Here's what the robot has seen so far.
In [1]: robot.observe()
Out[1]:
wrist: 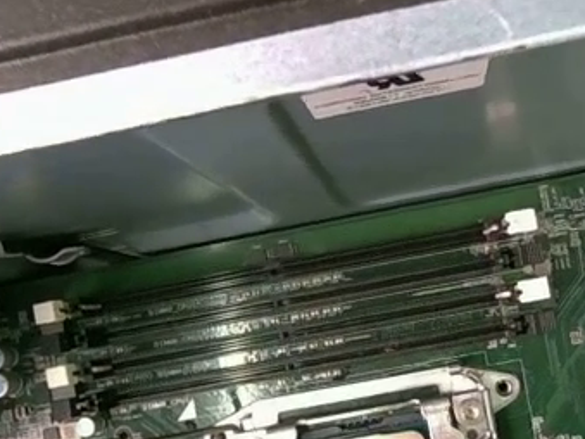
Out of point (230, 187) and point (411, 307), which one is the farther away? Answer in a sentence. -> Point (411, 307) is further away.
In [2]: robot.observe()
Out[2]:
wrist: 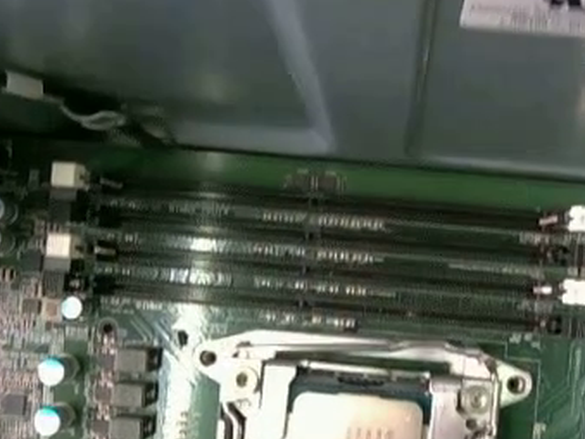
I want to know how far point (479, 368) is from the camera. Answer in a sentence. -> That's 19.7 centimeters.
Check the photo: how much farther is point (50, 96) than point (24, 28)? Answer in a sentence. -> My estimate is 4.3 centimeters.
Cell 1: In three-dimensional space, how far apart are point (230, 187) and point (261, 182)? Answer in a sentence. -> They're about 0.8 centimeters apart.
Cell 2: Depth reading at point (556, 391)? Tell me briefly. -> Estimated at 19.5 centimeters.
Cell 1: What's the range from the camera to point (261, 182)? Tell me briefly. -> Roughly 16.4 centimeters from the viewpoint.
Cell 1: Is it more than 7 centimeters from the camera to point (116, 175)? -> Yes.
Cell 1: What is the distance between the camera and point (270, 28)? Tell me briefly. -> Roughly 7.7 centimeters from the viewpoint.
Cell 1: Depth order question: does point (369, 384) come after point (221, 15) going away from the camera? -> Yes.
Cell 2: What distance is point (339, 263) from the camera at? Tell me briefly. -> 20.8 centimeters.
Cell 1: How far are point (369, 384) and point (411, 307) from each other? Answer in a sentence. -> I'd say 2.8 centimeters.
